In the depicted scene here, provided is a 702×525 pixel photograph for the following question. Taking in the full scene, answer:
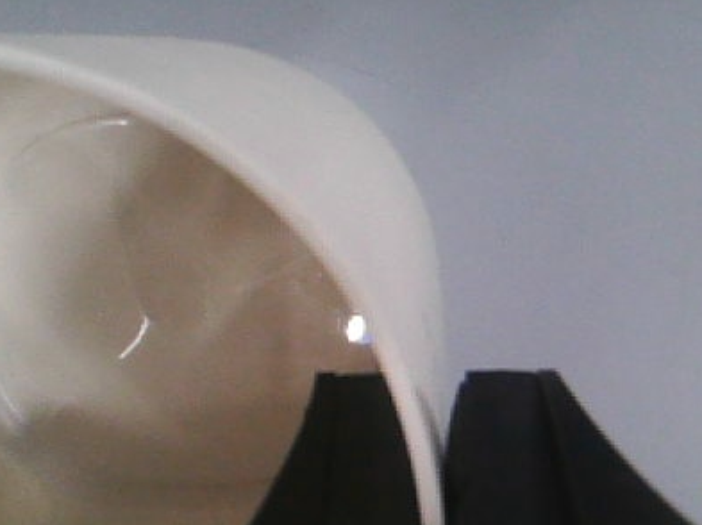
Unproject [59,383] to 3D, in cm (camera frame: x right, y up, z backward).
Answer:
(-6.3, -2.6, -20.3)

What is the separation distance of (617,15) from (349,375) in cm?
128.2

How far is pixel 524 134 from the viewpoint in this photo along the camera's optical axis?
4.009 ft

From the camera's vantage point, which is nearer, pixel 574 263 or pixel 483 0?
pixel 574 263

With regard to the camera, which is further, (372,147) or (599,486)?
(372,147)

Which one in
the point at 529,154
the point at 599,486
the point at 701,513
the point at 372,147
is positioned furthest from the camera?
the point at 529,154

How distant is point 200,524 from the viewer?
20.5cm

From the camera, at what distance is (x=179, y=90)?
0.13 m

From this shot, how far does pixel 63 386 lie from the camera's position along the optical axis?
0.666 ft

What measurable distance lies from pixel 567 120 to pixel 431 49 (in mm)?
245

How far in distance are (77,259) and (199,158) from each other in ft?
0.11

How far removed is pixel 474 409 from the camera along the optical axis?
0.365ft

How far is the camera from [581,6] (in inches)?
51.15

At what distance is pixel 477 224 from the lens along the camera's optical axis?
46.33 inches

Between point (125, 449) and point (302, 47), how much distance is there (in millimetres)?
1227

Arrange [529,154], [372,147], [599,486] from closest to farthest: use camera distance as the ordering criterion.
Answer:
1. [599,486]
2. [372,147]
3. [529,154]

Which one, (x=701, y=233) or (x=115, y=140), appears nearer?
(x=115, y=140)

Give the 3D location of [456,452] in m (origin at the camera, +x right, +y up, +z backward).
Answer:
(0.012, -0.022, -0.105)

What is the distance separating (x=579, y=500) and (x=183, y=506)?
5.31 inches

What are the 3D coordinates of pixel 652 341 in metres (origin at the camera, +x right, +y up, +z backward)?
(0.368, -0.098, -1.062)

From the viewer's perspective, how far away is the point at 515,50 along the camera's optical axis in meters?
1.29

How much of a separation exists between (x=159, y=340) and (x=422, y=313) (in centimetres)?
8.7

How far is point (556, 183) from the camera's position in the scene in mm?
1179
